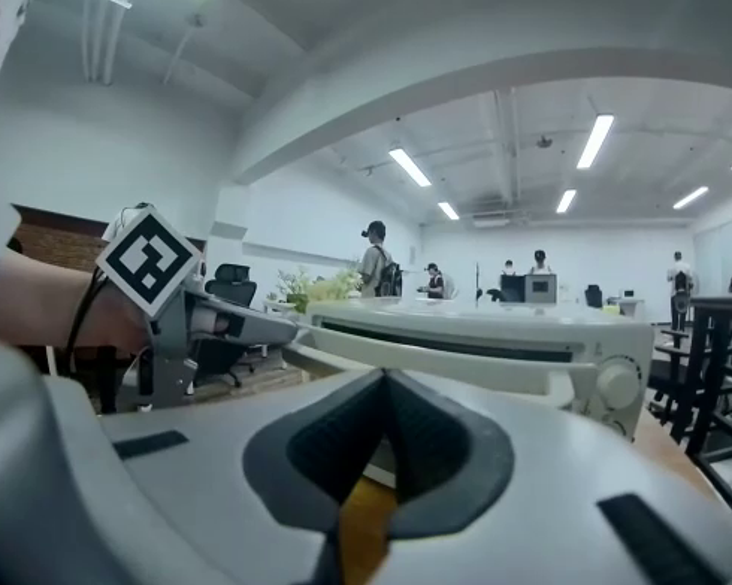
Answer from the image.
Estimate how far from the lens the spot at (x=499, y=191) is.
453.8 centimeters
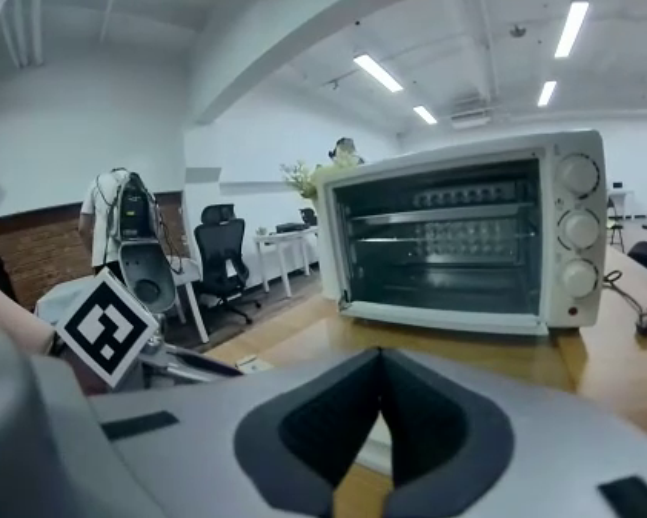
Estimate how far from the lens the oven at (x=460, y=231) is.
44.2 centimeters
